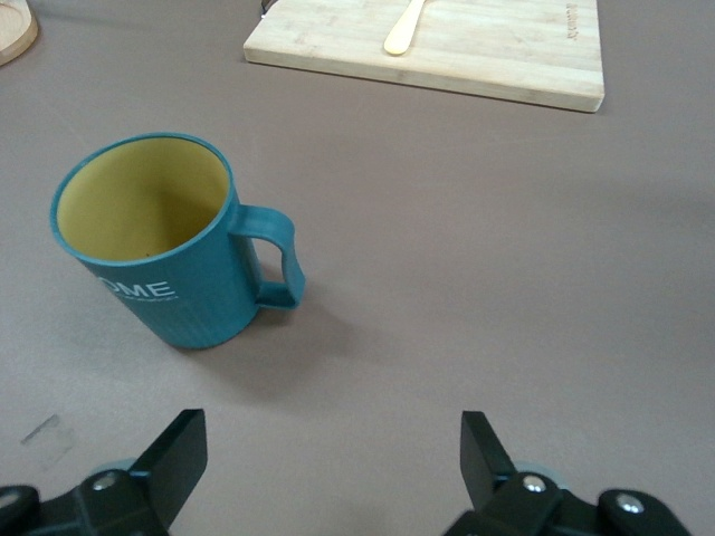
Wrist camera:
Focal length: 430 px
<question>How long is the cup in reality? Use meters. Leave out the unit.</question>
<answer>0.119</answer>
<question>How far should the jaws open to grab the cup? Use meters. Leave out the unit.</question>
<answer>0.080</answer>
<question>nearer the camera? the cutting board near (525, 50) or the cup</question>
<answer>cup</answer>
